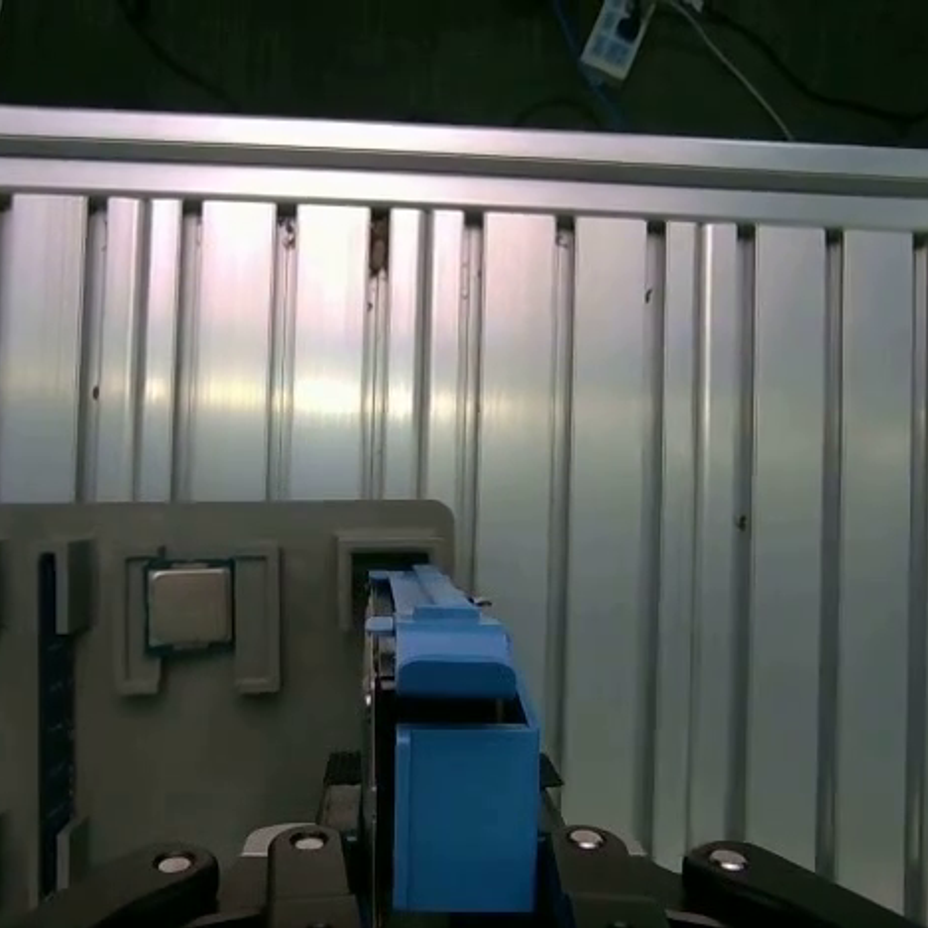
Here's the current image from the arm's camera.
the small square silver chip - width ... 3 cm.
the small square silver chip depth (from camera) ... 31 cm.
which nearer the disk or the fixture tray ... The disk.
